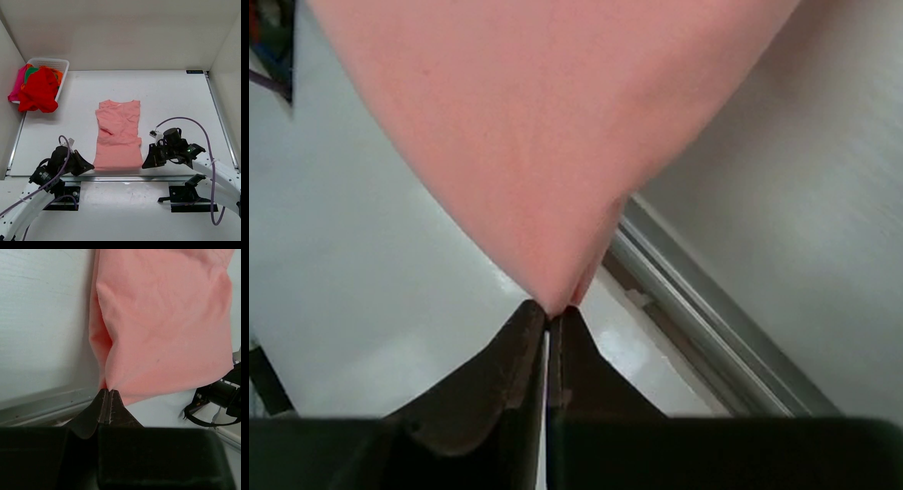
1. Tell me how far into the scene the spot at pixel [726, 364] sits, measured from the camera. Reply in plain English.
Roughly 206 millimeters.
2. How far away from the viewer does the spot at pixel [518, 211] sit? Reply in plain English.
154 millimeters.
3. distance camera the spot at pixel [646, 115]
Reply in plain English.
I'd estimate 143 millimeters.
4. How far is the spot at pixel [825, 387] from where the picture was taken? Reply in plain English.
180 millimeters or so.
5. Let me know the depth of the spot at pixel [769, 220]. Reply in plain English.
Approximately 177 millimeters.
6. I want to know how far the spot at pixel [888, 99] is from the camera. Reply in plain English.
That's 144 millimeters.
